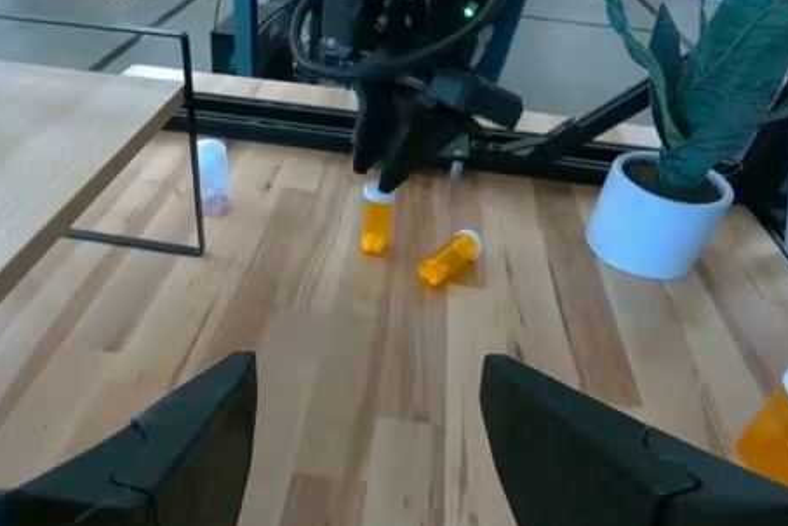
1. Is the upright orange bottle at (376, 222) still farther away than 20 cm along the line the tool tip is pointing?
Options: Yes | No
Yes
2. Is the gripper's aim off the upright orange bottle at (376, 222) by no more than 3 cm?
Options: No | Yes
No
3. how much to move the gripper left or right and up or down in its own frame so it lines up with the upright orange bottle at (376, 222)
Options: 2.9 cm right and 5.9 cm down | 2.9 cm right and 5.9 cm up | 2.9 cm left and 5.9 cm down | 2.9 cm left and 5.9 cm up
2.9 cm right and 5.9 cm down
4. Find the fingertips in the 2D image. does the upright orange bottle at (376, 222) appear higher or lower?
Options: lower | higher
higher
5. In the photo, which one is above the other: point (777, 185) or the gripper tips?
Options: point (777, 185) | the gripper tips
point (777, 185)
